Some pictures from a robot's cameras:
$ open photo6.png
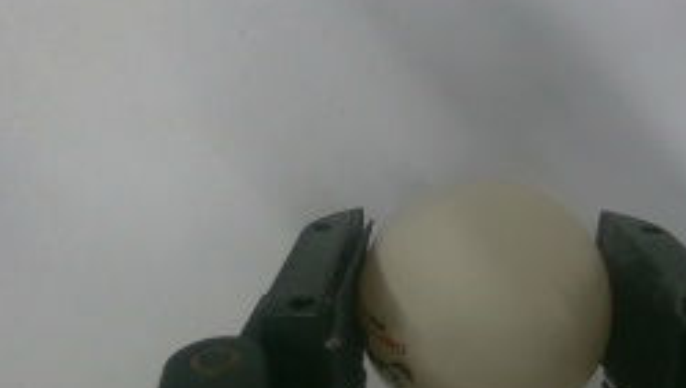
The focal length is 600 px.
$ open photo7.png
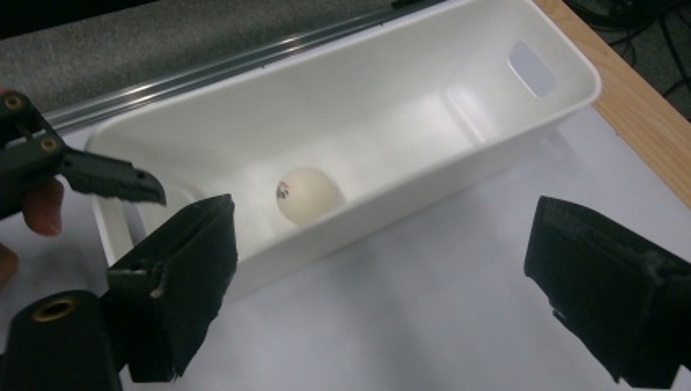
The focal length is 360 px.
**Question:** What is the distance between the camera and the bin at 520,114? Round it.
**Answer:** 27 cm

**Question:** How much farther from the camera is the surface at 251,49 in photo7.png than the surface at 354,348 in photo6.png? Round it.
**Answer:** 107 cm

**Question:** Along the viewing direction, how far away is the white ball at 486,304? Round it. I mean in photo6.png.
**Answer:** 7 cm

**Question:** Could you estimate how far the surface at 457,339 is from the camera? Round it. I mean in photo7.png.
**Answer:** 24 cm

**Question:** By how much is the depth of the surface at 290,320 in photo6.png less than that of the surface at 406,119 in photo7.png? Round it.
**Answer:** 23 cm

